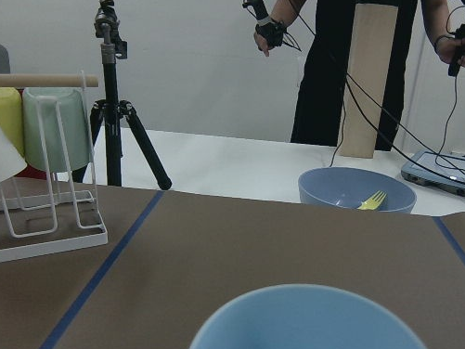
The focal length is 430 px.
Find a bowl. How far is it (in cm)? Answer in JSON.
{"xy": [344, 187], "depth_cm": 80.0}
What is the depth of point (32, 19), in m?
2.205
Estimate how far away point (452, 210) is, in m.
0.905
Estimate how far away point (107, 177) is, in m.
0.741
